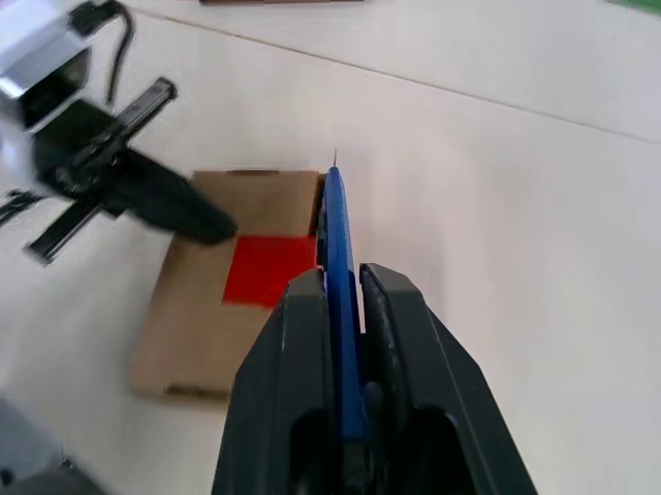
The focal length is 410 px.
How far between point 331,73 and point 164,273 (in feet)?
0.872

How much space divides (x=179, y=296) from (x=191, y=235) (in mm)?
35

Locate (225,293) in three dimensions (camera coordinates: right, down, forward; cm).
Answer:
(-5.5, 2.7, 22.5)

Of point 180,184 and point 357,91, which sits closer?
point 180,184

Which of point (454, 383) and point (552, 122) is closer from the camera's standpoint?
point (454, 383)

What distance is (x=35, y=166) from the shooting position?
7.50 inches

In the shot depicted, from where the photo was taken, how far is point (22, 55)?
156 mm

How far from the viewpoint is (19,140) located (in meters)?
0.179

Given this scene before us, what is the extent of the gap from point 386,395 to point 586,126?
35.0 cm

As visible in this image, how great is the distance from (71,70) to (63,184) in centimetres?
5.5

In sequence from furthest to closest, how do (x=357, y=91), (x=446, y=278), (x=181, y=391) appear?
(x=357, y=91), (x=446, y=278), (x=181, y=391)

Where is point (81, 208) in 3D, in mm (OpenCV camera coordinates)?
(-132, -19, 217)

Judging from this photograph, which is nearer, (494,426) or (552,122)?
(494,426)

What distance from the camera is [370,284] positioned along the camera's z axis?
84 mm

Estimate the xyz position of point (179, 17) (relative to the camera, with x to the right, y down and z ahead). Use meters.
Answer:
(-0.168, -0.263, 0.464)

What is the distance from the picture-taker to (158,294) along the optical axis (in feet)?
0.753

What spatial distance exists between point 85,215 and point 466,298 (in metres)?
0.235

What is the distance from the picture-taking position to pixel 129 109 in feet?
0.723

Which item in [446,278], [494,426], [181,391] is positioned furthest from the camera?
[446,278]

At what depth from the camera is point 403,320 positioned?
0.069 metres

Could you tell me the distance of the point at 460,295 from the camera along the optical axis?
0.269 metres

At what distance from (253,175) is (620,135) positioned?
0.285 meters

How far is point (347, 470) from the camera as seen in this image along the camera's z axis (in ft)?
0.199
